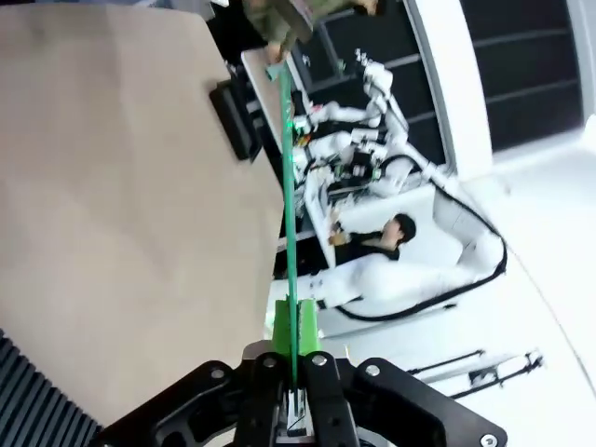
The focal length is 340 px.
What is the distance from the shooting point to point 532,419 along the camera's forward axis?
1.865 m

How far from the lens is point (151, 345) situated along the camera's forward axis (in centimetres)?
30.4

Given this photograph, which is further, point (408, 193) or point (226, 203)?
point (408, 193)

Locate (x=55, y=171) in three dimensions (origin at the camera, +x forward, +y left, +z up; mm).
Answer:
(239, 212, 50)

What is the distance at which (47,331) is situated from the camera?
0.192m

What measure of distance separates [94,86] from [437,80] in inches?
184.90

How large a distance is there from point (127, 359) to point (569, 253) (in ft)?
13.164

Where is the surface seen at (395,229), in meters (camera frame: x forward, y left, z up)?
(2.783, -0.831, -0.007)

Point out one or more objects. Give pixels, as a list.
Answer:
- PCB (286,186)

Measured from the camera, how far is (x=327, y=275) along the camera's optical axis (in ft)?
3.173

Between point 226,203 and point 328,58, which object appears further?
point 328,58

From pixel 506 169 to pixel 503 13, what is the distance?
7.807 feet

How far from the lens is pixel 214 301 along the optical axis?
459 millimetres

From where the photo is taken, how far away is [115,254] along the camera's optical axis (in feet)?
0.962

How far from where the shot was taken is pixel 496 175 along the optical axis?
4384 mm

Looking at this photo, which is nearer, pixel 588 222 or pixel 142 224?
pixel 142 224

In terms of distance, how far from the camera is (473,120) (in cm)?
425.8

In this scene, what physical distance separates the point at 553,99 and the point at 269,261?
18.928 ft
